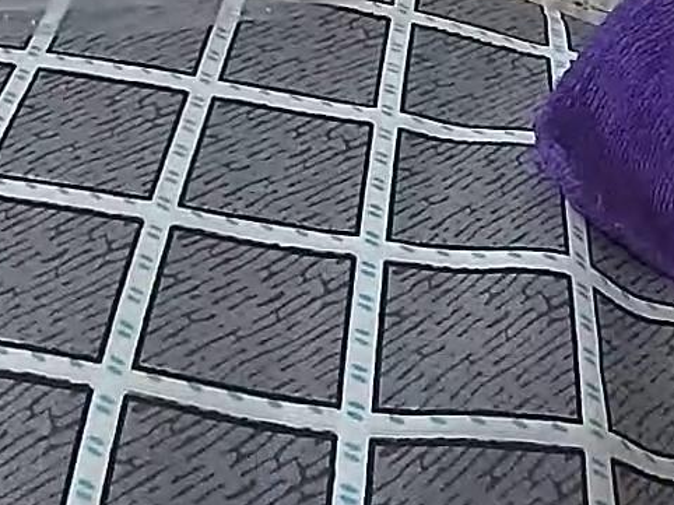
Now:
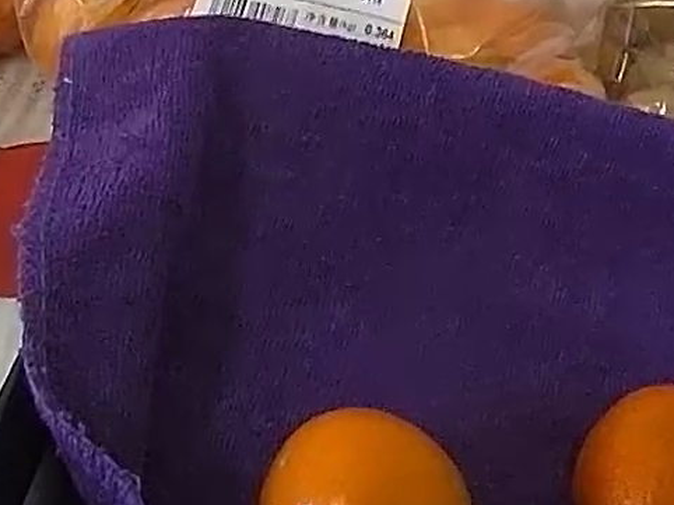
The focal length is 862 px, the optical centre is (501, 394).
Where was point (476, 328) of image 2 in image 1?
out of view
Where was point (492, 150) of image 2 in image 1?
out of view
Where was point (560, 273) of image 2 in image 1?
out of view
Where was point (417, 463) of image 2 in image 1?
out of view
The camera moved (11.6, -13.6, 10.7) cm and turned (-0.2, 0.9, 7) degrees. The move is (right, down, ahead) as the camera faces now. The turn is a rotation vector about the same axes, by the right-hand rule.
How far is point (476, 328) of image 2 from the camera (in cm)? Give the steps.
Same point in image 1: out of view, so can't triangulate
Depth by eye: about 18.7 cm
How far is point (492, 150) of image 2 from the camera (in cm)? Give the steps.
Same point in image 1: out of view, so can't triangulate
Depth by eye: about 18.9 cm
